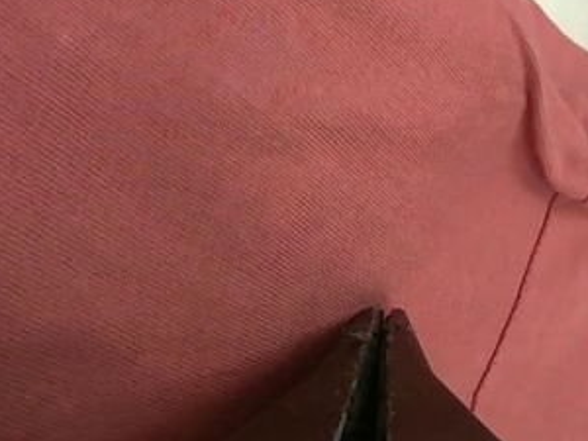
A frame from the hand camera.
In the real scene, the spot at pixel 304,24 and the spot at pixel 404,359 are separated by 57 millimeters, point to point.
The spot at pixel 28,49 has a depth from the camera of 102 millimeters.
From where the picture was taken, the spot at pixel 530,10 is about 169 millimeters away.
When the spot at pixel 404,359 and the spot at pixel 541,406 are compared by distance to the camera, the closer is the spot at pixel 404,359.
The spot at pixel 185,289 has a depth from the camera of 118 millimeters.
